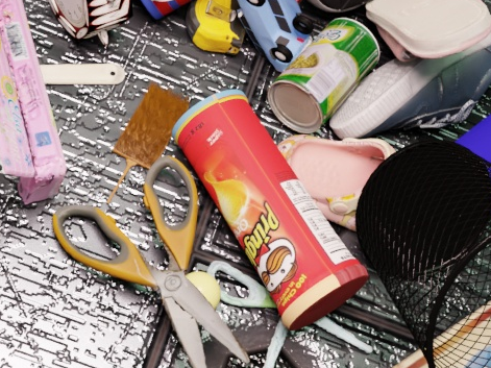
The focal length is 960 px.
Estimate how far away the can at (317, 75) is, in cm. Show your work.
Edges: (367, 27), (281, 122)
Physical size parallel to the image plane ≈ 13.3 cm
Apparent size = √((367 - 281)² + (122 - 27)²) = 128 px
Distance from the camera = focal length × physical size / apparent size = 960 × 13.3 / 128 = 99.8 cm
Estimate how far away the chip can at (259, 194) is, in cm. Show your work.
Edges: (205, 97), (333, 310)
Physical size parallel to the image plane ≈ 22.8 cm
Apparent size = √((333 - 205)² + (310 - 97)²) = 249 px
Distance from the camera = focal length × physical size / apparent size = 960 × 22.8 / 249 = 87.9 cm
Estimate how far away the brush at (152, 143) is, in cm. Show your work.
Edges: (173, 91), (107, 203)
Physical size parallel to the image plane ≈ 12.3 cm
Apparent size = √((173 - 107)² + (203 - 91)²) = 130 px
Distance from the camera = focal length × physical size / apparent size = 960 × 12.3 / 130 = 90.8 cm
